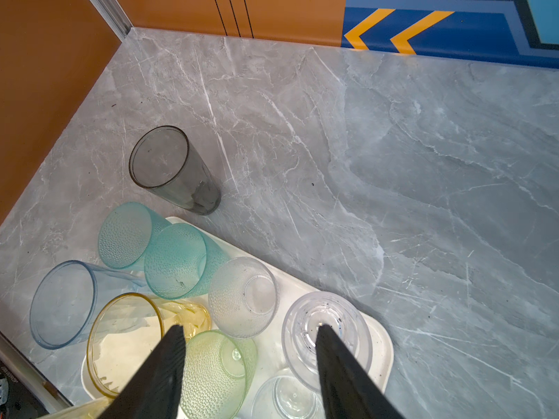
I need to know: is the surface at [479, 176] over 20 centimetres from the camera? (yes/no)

Yes.

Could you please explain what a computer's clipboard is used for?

It temporarily holds copied or cut content so that it can be pasted elsewhere.

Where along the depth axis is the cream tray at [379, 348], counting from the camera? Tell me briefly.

The camera is 30.6 centimetres from the cream tray at [379, 348].

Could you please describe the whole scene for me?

A number of clear and tinted cups are gathered on and around a pale tray on a grey marbled surface. A dark grey cup stands a little apart from the rest, and two dark gripper fingers reach in from the bottom edge. Orange panels and a blue strip with yellow chevrons run along the edges of the view.

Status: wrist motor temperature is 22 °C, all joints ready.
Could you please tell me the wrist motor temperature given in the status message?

22 °C.

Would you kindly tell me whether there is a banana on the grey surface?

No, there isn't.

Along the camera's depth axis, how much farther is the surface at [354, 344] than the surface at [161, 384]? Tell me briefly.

I'd say 16.9 centimetres.

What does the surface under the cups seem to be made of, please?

Grey marble or a marble-look material.

